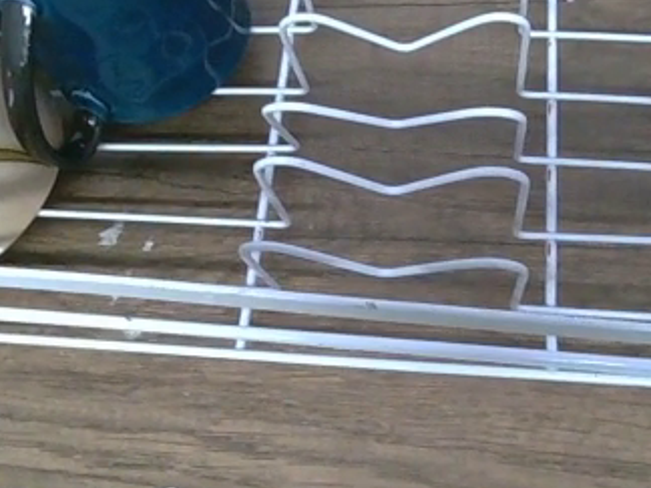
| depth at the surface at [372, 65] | 348 mm |
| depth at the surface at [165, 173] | 335 mm |
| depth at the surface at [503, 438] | 276 mm |
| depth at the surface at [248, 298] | 187 mm |
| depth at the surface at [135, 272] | 318 mm |
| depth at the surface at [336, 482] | 276 mm |
